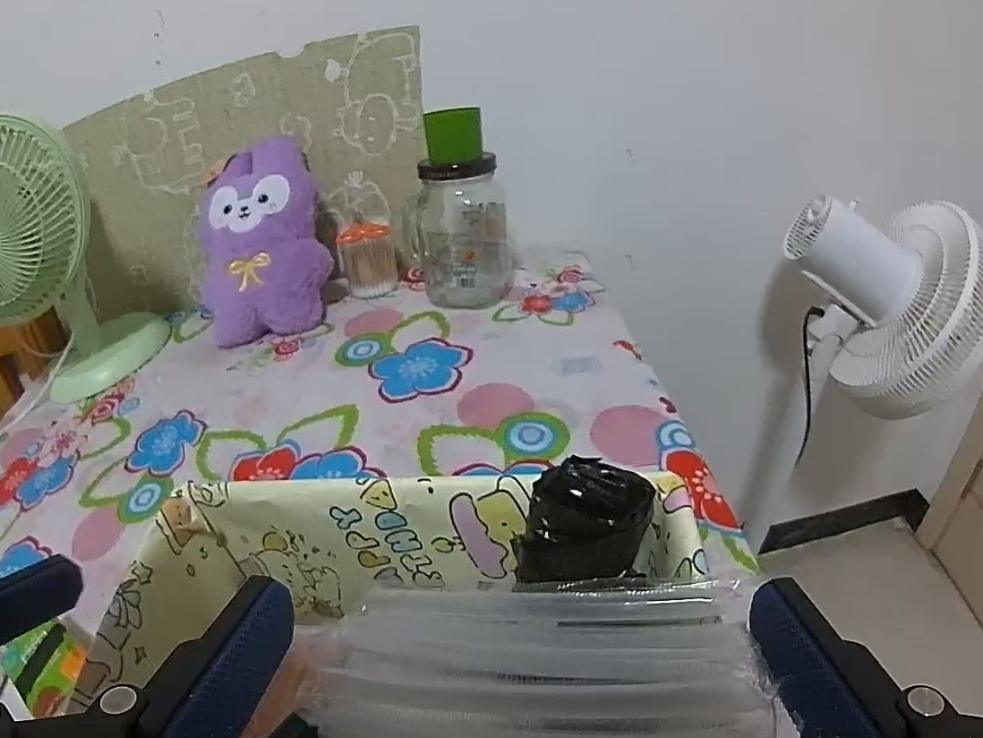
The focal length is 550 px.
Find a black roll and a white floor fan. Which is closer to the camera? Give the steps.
Black roll: pixel (587, 519), depth ≈ 15.4 cm
White floor fan: pixel (883, 296), depth ≈ 51.1 cm
Depths: 15.4 < 51.1
Closer: black roll
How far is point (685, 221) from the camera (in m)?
0.636
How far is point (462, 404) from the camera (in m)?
0.391
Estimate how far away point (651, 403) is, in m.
0.382
